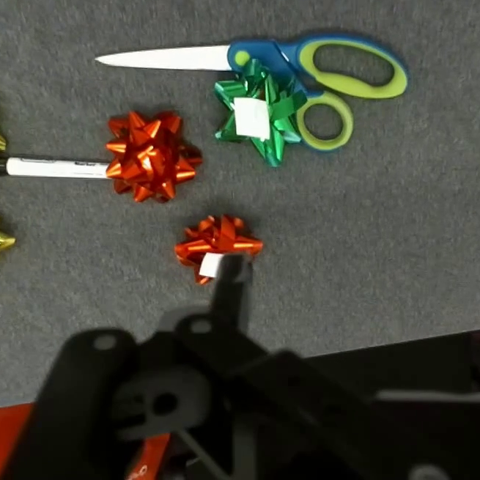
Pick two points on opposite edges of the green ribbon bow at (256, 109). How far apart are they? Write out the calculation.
Physical span ≈ 6.2 cm
Edges: (214, 88), (297, 129)
Span in the image = √((297 − 214)² + (129 − 88)²) = 93 px
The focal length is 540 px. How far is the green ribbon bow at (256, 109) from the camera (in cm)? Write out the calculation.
Distance = focal length × physical span ÷ span in the image = 540 × 6.2 ÷ 93 = 36.0 cm
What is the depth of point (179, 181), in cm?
38.7
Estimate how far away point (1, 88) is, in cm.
36.0
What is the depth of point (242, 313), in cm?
12.9
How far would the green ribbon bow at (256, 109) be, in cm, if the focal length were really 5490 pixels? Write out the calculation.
Distance = focal length × physical span ÷ span in the image = 5490 × 6.2 ÷ 93 = 366.0 cm
